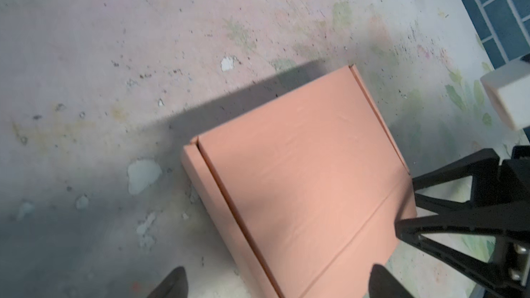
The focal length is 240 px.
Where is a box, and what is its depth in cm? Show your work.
Position in the image: (298, 172)
Opposite edges: (263, 105), (363, 295)
Size in pixels = √((363 − 263)² + (295 − 105)²) = 215 px
Actual size ≈ 13.8 cm
Depth = focal length × actual size ÷ size in pixels = 240 × 13.8 ÷ 215 = 15.4 cm
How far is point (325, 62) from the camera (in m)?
0.25
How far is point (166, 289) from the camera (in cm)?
8.0
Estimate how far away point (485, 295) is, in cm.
27.9
